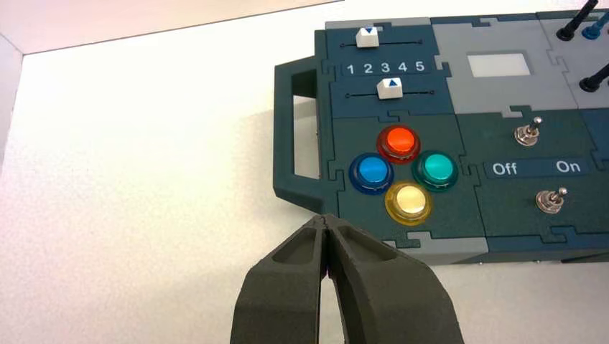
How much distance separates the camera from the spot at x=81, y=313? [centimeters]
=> It's about 24.4cm away.
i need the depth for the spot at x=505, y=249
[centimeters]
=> 20.7cm or so.
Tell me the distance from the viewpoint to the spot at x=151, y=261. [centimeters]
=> Approximately 25.8cm.
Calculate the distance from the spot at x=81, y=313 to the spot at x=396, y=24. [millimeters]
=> Close to 365mm.
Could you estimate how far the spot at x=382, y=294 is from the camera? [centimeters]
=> I'd say 7.4cm.
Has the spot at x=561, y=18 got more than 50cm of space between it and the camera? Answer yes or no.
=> No
